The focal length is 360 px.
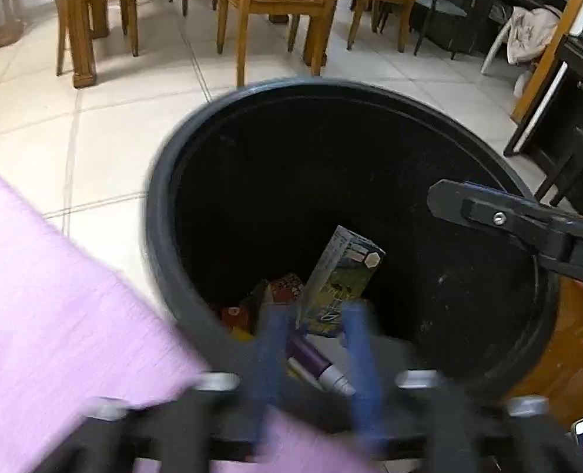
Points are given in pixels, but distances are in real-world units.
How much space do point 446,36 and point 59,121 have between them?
8.864ft

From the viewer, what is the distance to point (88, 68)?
1407 mm

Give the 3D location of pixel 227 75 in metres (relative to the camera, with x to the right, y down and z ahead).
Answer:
(-0.325, -0.790, 1.653)

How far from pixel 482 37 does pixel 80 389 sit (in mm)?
3485

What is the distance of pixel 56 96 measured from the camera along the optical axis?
139.7 cm

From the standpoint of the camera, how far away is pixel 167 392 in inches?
4.90

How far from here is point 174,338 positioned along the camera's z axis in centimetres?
13.9

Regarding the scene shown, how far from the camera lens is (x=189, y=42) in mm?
1874

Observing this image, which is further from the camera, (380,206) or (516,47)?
(516,47)

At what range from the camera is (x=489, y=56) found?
2280 millimetres

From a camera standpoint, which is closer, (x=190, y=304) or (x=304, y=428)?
(x=304, y=428)

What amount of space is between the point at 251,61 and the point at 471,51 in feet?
6.842

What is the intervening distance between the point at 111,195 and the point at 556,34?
2.353 meters

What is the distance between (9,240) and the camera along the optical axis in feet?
0.503

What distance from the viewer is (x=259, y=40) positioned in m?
1.990

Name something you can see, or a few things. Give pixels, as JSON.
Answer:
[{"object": "lilac cloth", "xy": [0, 331]}]

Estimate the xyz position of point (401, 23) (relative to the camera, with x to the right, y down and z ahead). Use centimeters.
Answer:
(76.9, -152.7, 218.3)

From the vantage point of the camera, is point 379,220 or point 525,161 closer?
point 379,220
